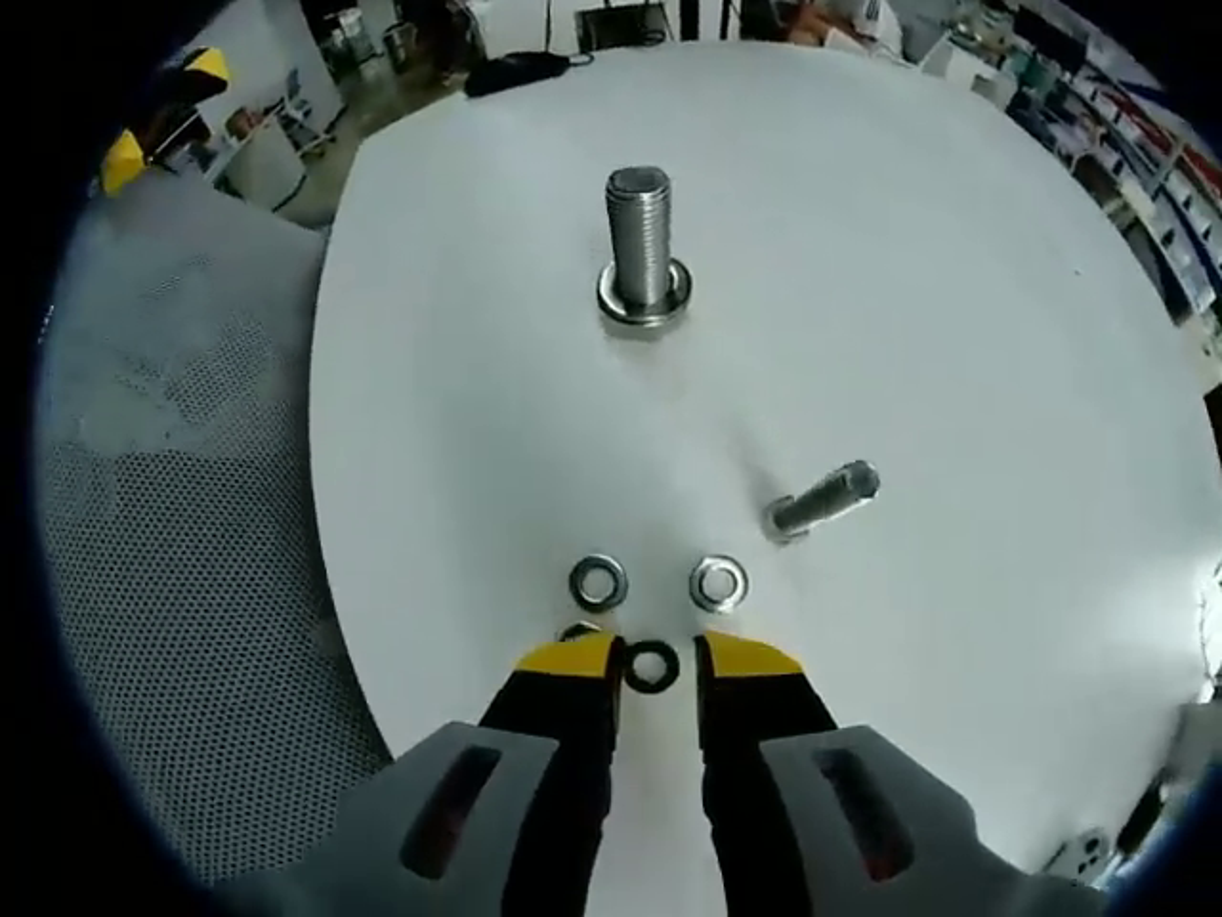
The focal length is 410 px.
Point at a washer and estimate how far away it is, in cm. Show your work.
Position in the image: (596, 562)
Endpoints: (569, 583), (627, 583)
Apparent size = 627 - 569 = 58 px
Real size ≈ 1.9 cm
Depth = focal length × real size / apparent size = 410 × 1.9 / 58 = 13.4 cm
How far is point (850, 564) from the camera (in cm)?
13.0
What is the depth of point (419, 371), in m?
0.160
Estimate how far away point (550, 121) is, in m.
0.230
